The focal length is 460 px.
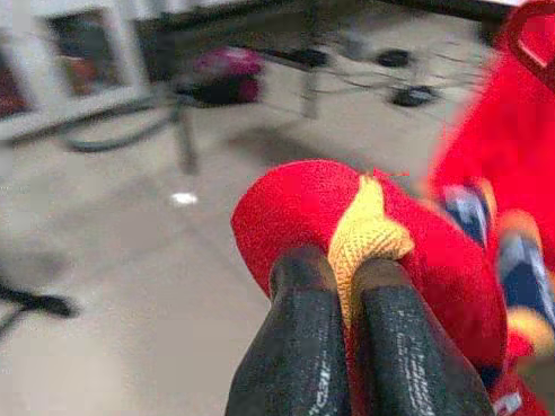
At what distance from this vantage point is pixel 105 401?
0.857 m

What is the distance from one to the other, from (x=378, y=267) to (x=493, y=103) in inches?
18.69

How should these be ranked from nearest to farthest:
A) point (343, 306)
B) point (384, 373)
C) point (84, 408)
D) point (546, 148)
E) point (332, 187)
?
point (384, 373) → point (343, 306) → point (332, 187) → point (546, 148) → point (84, 408)

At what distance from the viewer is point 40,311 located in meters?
1.023

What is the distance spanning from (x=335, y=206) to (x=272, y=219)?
19mm

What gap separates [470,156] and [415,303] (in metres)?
0.458

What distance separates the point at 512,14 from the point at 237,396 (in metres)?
0.559

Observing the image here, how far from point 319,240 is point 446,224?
4.4 centimetres

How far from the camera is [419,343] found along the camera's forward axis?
6.2cm

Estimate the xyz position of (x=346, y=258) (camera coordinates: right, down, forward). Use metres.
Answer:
(0.014, 0.010, 0.090)

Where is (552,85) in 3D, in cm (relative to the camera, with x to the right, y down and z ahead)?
(28.2, -12.6, 45.6)

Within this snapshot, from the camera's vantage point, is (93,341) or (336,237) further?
(93,341)

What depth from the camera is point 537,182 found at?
44.3 cm

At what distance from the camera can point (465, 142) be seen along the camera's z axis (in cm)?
49.0

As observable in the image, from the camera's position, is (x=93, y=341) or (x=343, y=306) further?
(x=93, y=341)

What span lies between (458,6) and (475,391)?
2.053ft

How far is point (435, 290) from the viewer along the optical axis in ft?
0.382

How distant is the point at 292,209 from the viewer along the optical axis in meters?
0.110

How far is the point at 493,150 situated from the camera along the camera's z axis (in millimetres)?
476

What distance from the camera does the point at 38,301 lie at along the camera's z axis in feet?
3.301

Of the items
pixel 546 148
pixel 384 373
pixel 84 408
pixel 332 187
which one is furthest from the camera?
pixel 84 408

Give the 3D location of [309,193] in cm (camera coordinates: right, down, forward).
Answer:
(0.8, -0.3, 10.9)

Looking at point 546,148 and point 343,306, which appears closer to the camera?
point 343,306
